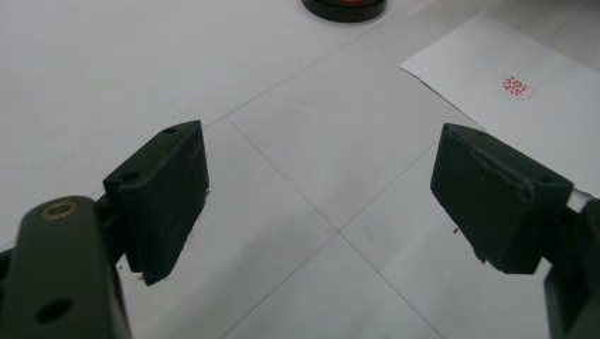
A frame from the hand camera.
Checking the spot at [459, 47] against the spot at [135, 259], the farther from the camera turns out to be the spot at [459, 47].
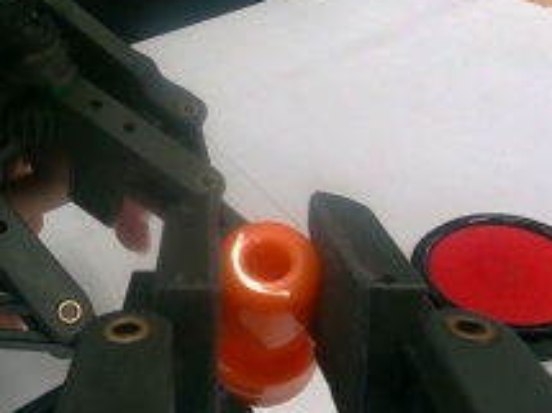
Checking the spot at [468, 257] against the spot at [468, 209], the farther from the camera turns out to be the spot at [468, 209].
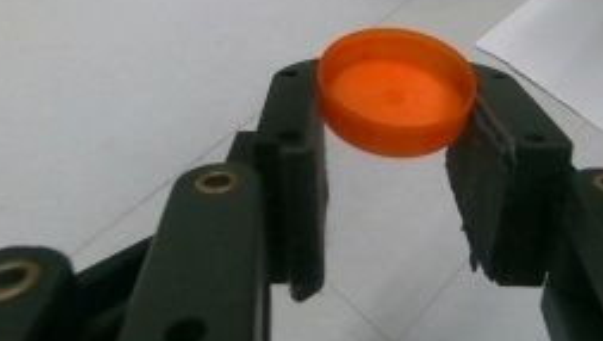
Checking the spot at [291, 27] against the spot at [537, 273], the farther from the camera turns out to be the spot at [291, 27].
